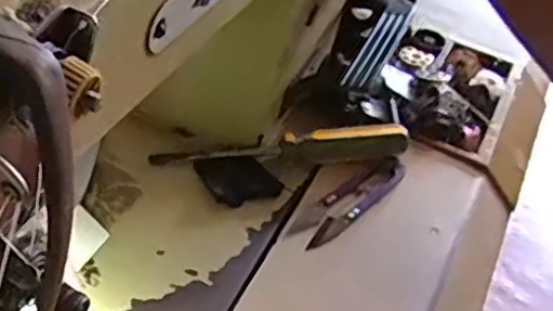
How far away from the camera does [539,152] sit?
171.5cm

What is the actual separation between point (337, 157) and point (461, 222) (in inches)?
3.50

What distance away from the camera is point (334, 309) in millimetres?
414

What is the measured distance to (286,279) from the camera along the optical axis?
0.42 meters

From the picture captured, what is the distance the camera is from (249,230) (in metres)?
0.44

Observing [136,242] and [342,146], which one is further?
[342,146]

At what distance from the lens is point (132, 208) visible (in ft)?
1.38

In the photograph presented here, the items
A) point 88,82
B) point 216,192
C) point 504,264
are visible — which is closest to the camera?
point 88,82

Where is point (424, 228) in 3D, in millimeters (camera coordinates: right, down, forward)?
(92, 46, 477)

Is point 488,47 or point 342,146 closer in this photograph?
point 342,146

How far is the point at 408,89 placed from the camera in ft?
1.82

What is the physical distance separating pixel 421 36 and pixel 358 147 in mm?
168

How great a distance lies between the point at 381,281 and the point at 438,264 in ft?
0.15

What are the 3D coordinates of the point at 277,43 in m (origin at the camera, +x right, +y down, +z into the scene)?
(0.000, -0.068, 0.450)

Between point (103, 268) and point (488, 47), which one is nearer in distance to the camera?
point (103, 268)

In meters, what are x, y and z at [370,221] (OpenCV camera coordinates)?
(0.058, 0.042, 0.467)

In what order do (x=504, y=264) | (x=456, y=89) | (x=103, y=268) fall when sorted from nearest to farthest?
(x=103, y=268) < (x=456, y=89) < (x=504, y=264)

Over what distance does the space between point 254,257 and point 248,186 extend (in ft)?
0.16

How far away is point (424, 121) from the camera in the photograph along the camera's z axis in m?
0.54

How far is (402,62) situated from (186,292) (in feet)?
0.95

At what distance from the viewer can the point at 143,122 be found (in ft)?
1.56

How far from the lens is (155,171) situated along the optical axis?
1.463 ft

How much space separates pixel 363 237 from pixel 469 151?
0.423 feet
